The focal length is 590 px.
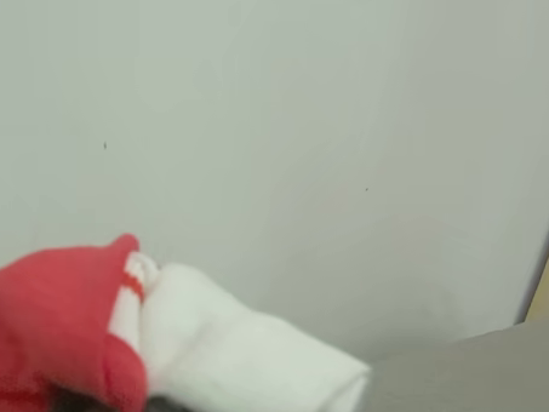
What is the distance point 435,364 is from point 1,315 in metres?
0.820

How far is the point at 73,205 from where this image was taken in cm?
69.7

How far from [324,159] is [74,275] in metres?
0.943

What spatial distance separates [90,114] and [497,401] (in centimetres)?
59.2

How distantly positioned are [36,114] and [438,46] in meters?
0.771

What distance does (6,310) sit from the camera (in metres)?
0.084

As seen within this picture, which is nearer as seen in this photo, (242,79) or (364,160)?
(242,79)

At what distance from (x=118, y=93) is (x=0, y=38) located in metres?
0.159

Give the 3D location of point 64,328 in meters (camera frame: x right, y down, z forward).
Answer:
(-0.030, 0.017, 0.080)

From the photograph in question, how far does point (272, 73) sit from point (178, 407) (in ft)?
2.754

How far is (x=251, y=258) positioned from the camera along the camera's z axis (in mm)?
957

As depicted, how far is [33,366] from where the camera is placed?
8.0 cm

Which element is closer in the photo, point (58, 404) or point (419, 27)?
point (58, 404)

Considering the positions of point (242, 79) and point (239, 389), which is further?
point (242, 79)

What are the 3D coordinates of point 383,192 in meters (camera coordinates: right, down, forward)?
(0.190, -0.021, 1.172)

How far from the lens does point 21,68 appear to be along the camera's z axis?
2.016 ft

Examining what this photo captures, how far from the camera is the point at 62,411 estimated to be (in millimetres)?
80

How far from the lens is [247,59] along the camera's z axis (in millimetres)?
854

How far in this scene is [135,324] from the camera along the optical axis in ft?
0.288

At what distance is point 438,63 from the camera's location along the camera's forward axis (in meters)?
1.185

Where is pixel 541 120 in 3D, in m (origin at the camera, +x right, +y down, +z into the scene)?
(0.585, -0.184, 1.556)

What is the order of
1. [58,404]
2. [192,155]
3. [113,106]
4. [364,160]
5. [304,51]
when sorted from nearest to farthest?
1. [58,404]
2. [113,106]
3. [192,155]
4. [304,51]
5. [364,160]

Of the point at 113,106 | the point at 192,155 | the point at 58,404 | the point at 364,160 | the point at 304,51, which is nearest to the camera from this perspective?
the point at 58,404
